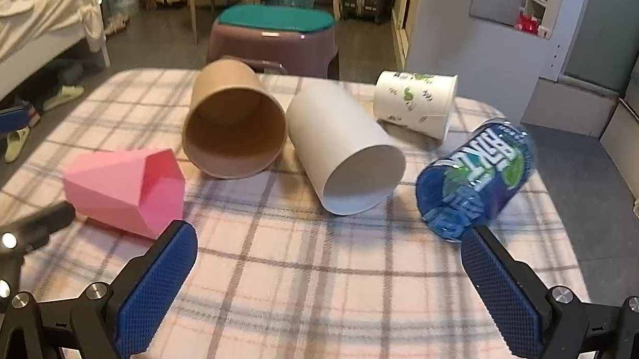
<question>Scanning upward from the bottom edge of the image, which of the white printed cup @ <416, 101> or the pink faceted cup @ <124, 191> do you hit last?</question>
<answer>the white printed cup</answer>
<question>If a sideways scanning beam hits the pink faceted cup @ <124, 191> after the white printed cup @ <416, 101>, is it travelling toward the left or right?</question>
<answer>left</answer>
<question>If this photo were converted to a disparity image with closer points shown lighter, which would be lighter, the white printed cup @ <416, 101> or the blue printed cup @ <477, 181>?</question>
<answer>the blue printed cup</answer>
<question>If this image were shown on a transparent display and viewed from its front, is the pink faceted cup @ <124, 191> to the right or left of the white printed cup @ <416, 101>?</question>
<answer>left</answer>
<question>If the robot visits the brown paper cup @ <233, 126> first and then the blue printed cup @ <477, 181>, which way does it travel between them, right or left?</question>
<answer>right</answer>
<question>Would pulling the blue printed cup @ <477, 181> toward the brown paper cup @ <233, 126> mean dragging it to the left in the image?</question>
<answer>yes</answer>
